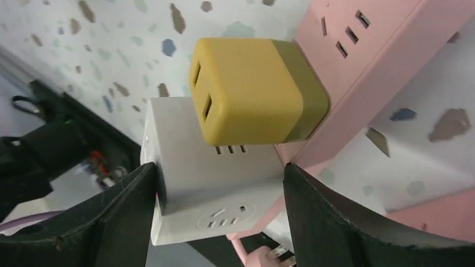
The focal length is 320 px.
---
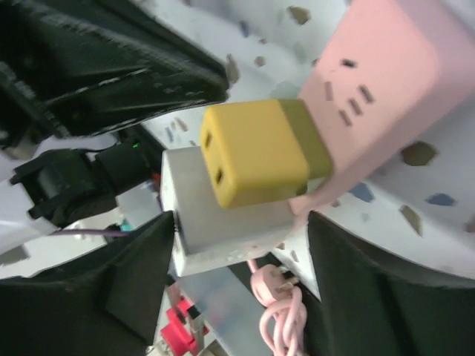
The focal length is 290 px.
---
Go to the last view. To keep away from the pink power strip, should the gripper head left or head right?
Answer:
Left
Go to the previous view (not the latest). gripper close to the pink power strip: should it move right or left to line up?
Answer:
Right
